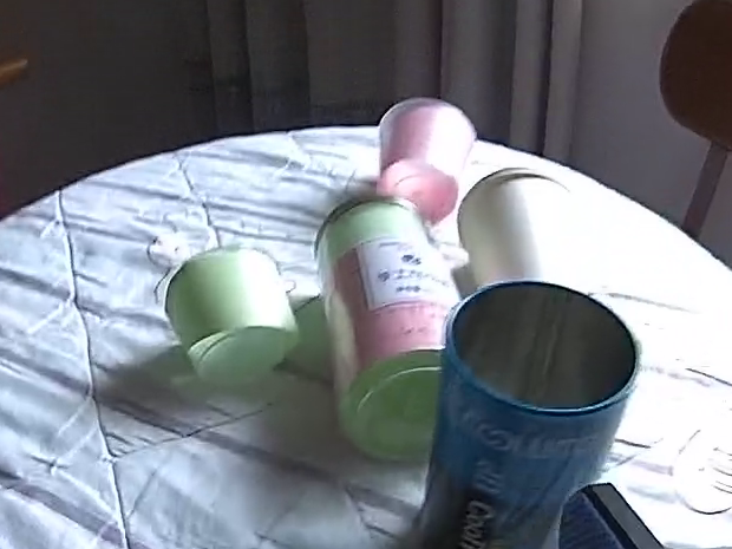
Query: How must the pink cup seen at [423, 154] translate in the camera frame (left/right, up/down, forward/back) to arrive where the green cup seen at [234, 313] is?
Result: Left: 11.3 centimeters, down: 9.6 centimeters, back: 10.5 centimeters.
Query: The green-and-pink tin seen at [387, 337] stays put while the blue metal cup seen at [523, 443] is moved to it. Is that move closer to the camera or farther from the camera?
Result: Farther.
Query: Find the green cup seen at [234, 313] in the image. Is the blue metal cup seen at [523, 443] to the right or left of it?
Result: Right.
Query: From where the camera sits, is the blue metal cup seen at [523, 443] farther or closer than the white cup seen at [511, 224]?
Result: Closer.
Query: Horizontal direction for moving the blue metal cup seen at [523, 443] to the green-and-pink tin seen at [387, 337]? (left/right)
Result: Left.
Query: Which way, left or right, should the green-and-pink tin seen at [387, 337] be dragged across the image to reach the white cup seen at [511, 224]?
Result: Right.
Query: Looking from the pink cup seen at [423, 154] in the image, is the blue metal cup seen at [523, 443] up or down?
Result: Down.
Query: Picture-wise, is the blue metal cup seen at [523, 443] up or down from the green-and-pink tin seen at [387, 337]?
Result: Down.
